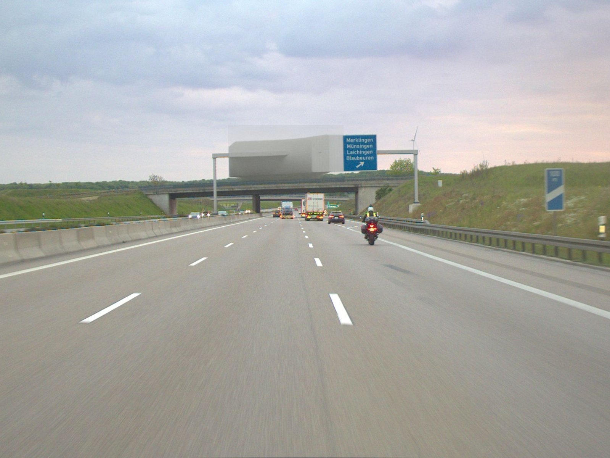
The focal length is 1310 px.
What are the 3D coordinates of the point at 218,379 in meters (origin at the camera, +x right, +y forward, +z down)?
(-0.77, 11.58, 1.33)

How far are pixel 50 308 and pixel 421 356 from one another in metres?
7.72

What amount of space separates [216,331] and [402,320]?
9.66 ft

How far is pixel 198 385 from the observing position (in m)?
11.2

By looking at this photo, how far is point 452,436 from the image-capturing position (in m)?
8.82

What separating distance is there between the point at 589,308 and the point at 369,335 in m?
5.99

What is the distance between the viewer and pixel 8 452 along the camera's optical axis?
812 cm

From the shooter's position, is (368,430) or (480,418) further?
(480,418)

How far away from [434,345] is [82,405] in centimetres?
551

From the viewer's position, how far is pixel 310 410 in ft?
32.5

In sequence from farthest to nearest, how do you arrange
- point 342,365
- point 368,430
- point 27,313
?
1. point 27,313
2. point 342,365
3. point 368,430

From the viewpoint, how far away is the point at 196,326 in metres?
16.7

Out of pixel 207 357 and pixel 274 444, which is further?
pixel 207 357

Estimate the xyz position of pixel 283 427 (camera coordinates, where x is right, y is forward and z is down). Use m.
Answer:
(-0.15, 9.08, 1.37)

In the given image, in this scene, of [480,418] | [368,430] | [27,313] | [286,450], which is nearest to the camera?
[286,450]

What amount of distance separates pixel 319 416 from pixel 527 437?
5.22 ft

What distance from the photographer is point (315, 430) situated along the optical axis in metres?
8.98

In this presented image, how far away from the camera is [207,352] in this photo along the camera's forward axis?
13.8 m

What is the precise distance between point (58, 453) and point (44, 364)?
452 cm

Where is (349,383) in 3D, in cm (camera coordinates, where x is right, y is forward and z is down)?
(39, 1142, 134)

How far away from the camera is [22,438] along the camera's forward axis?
8.54 metres

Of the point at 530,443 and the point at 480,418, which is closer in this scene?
the point at 530,443

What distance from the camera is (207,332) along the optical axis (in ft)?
52.5
